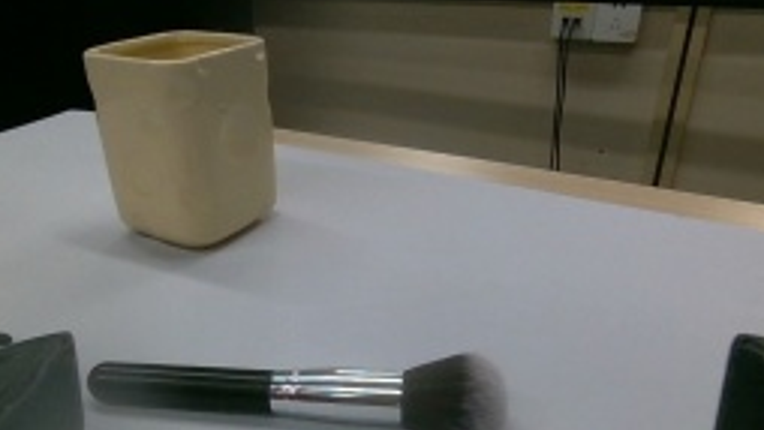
[request] If you were aiming the camera, would you swing it left or right to put the cup dead centre?
[reply] left
[request] Scanning the image from right to left, is the chrome ferrule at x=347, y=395 passed before the black handle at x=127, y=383?
[reply] yes
[request] One statement says the black handle is right of the image centre; another says it is left. Which should be accepted, the second or the first?
[reply] the second
[request] If the robot clears objects from right to left in the image, which does it pick first, the cup or the chrome ferrule?
[reply] the chrome ferrule
[request] If you read the image row by row starting at the top edge, which of the cup or the chrome ferrule comes up first?
[reply] the cup
